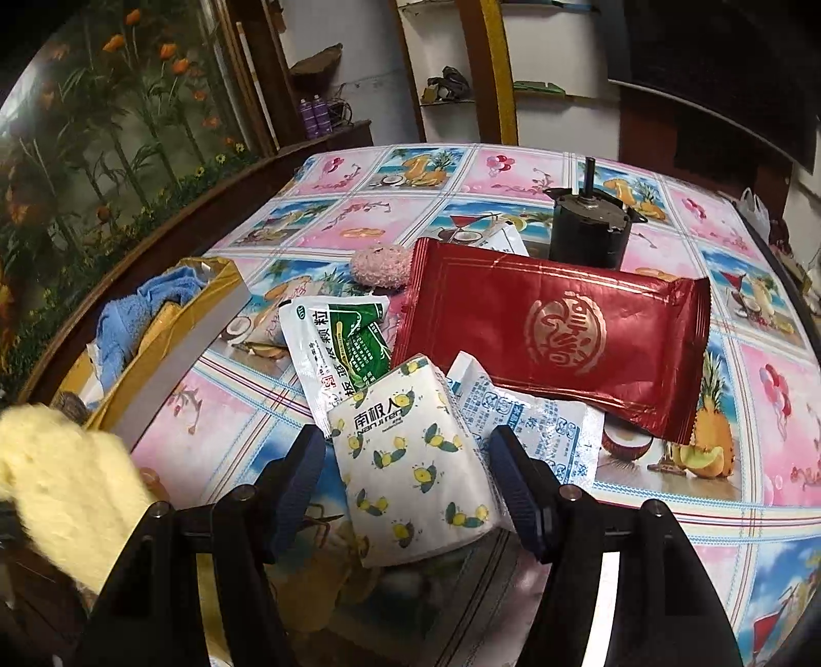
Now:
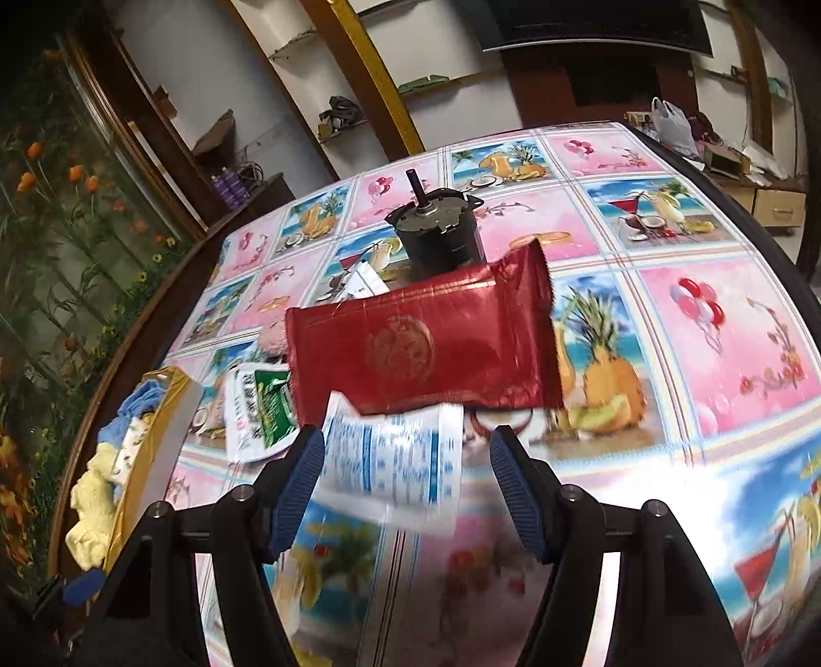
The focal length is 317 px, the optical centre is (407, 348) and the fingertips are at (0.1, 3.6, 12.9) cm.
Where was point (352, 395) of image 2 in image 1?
[488, 362]
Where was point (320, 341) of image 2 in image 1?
[465, 287]
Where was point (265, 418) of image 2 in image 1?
[344, 354]
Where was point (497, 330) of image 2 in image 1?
[659, 348]
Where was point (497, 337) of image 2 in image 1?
[658, 355]
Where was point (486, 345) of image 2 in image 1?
[648, 358]
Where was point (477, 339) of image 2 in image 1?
[643, 350]
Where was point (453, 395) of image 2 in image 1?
[601, 398]
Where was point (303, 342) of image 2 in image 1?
[436, 281]
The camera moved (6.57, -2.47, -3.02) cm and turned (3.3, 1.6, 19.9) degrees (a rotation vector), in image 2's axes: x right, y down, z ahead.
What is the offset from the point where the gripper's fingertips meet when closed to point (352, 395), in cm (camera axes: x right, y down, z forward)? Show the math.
In image 1: (488, 362)
Lens distortion: small
Without the rotation = (488, 362) rotated by (-3.3, -1.6, -19.9) degrees = (482, 353)
Parallax in x = 482 − 352 = 130 px
Pixels from centre = 482 − 407 = 75 px
Depth = (focal length × move right − pixels from centre × move ahead) / parallax = (317 × 6.57 − 75 × (-3.02)) / 130 = (2082.69 − (-226.5)) / 130 = 2309.19 / 130 = 17.8 cm
Right of the camera = (x − centre x) × depth / focal length = (352 − 407) × 17.8 / 317 = -3.1 cm
Down from the camera = (y − centre y) × depth / focal length = (395 − 348) × 17.8 / 317 = 2.6 cm
Offset = (right, down, depth) − fingertips = (-3.1, 2.6, 17.8) − (0.1, 3.6, 12.9) = (-3.2, -1.0, 4.9) cm
Is that point where the fingertips would close? no
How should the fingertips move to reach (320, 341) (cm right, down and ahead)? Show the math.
In image 1: (465, 287)
Lens distortion: small
Without the rotation = (465, 287) rotated by (-3.3, -1.6, -19.9) degrees = (435, 291)
Parallax in x = 435 − 320 = 115 px
Pixels from centre = 435 − 407 = 28 px
Depth = (focal length × move right − pixels from centre × move ahead) / parallax = (317 × 6.57 − 28 × (-3.02)) / 115 = (2082.69 − (-84.56)) / 115 = 2167.25 / 115 = 18.8 cm
Right of the camera = (x − centre x) × depth / focal length = (320 − 407) × 18.8 / 317 = -5.2 cm
Down from the camera = (y − centre y) × depth / focal length = (341 − 348) × 18.8 / 317 = -0.4 cm
Offset = (right, down, depth) − fingertips = (-5.2, -0.4, 18.8) − (0.1, 3.6, 12.9) = (-5.3, -4.0, 5.9) cm
Is that point where the fingertips would close? no
